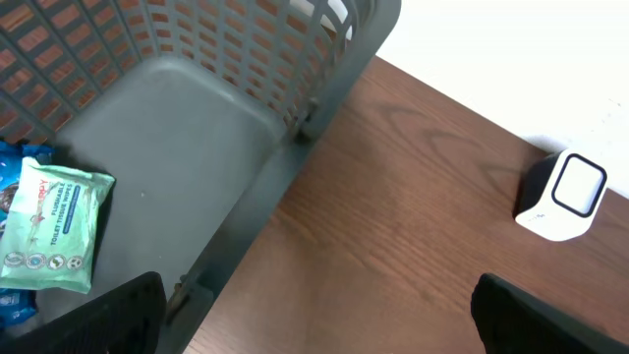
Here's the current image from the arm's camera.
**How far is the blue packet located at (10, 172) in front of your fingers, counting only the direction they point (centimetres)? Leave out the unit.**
20.9

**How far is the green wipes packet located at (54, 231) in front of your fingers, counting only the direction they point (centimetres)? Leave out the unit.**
18.2

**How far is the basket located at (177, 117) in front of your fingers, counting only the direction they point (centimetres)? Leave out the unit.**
34.2

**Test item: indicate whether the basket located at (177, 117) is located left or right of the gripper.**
left

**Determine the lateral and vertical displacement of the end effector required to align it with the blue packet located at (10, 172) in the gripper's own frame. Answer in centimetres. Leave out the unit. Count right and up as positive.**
(-30.0, -6.0)

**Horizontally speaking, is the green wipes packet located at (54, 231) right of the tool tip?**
Nope

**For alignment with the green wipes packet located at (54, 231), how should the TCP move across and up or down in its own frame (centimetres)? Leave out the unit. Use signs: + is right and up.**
(-25.5, -11.1)

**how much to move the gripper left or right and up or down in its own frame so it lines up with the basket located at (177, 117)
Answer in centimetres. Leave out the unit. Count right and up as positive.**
(-18.5, -4.2)

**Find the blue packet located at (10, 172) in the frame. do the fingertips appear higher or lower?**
Lower

